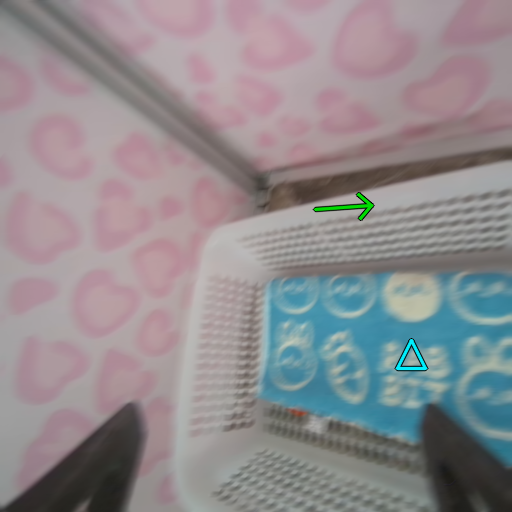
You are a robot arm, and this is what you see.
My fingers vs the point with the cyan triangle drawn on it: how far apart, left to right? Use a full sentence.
Measured sideways from the fingers, the position of the point with the cyan triangle drawn on it is 12.2 centimeters to the right.

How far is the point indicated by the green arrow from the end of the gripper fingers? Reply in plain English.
Distance from the fingertips to the point indicated by the green arrow: 19.4 centimeters.

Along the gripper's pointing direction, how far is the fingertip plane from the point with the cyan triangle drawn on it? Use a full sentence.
In the gripper's forward direction, the gap from the tips to the point with the cyan triangle drawn on it measures 13.0 centimeters.

